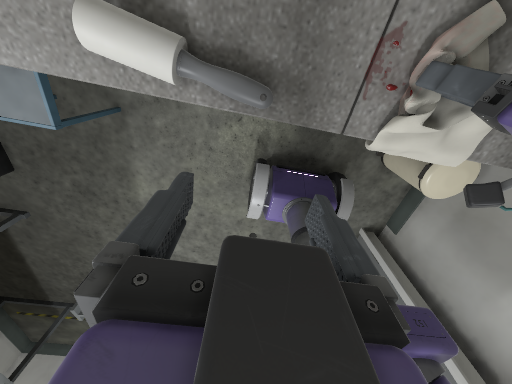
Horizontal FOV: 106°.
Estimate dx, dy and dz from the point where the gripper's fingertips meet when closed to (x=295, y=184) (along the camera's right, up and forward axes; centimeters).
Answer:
(20.9, 4.4, 86.4)

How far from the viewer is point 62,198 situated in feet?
4.61

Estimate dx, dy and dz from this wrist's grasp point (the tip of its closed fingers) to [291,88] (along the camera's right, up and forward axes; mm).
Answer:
(52, 150, 115)

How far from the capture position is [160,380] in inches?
1.68

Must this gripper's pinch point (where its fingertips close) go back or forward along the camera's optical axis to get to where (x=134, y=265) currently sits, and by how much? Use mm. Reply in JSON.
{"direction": "back", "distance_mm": 93}

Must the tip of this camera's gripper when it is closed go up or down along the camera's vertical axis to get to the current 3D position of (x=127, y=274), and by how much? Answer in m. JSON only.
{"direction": "down", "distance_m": 0.021}

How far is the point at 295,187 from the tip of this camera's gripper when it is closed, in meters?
0.88

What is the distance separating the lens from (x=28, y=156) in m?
1.24

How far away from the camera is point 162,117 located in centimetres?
111.8

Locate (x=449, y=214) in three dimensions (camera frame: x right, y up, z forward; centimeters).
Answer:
(108.8, -12.7, 109.8)

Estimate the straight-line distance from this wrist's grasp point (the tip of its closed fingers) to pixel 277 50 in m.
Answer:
0.21

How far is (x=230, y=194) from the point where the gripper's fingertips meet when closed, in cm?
124.0

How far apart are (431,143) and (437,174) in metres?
0.81

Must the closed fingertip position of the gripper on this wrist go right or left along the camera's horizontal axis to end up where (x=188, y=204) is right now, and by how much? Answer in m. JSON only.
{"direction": "left", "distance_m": 0.047}

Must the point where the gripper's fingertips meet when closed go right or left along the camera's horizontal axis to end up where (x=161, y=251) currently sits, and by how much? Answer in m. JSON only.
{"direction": "left", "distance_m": 0.046}

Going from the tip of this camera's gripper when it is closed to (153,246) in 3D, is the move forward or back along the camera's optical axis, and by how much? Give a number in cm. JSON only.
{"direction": "back", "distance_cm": 7.3}

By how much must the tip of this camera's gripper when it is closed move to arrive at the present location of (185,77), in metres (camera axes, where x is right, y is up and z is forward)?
(-0.086, 0.148, 0.085)

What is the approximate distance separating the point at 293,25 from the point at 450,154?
1.039ft

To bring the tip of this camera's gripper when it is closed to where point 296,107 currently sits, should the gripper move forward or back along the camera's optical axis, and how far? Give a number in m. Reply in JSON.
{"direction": "forward", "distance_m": 0.127}

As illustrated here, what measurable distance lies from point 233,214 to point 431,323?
3.882 feet
